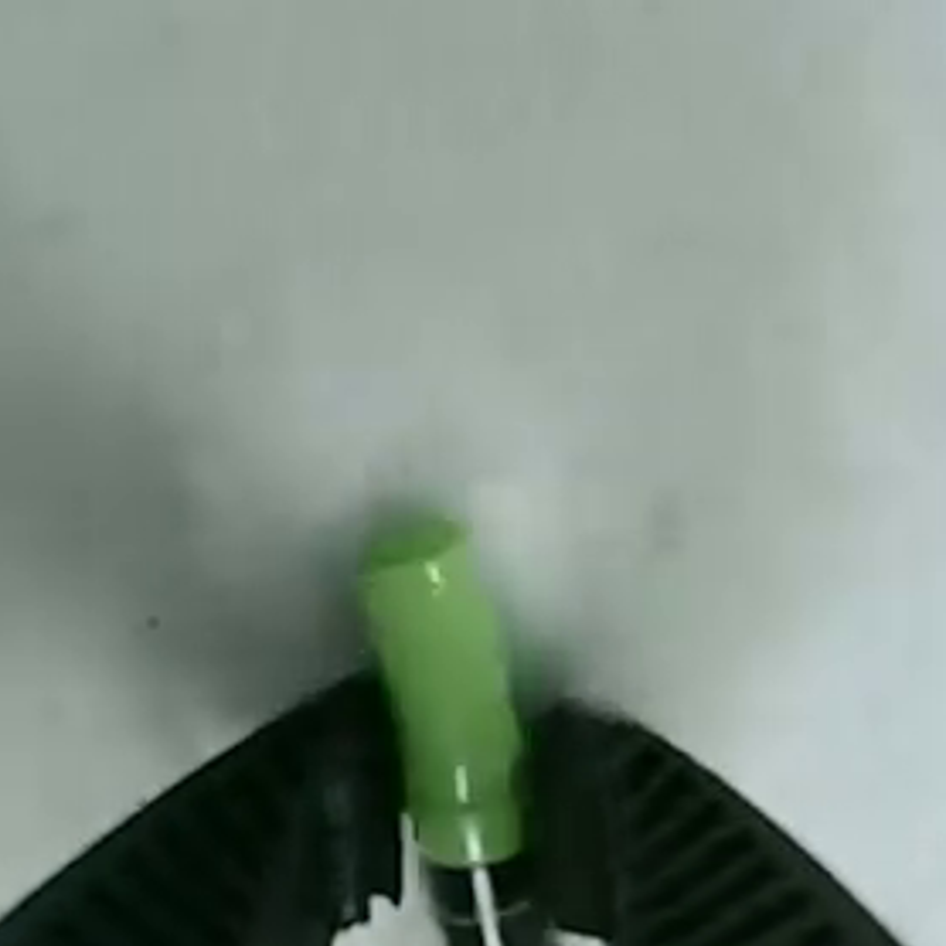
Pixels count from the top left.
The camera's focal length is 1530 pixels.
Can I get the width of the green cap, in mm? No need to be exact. approx. 10 mm
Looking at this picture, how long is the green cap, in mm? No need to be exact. approx. 30 mm
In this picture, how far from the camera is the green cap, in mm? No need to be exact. approx. 134 mm
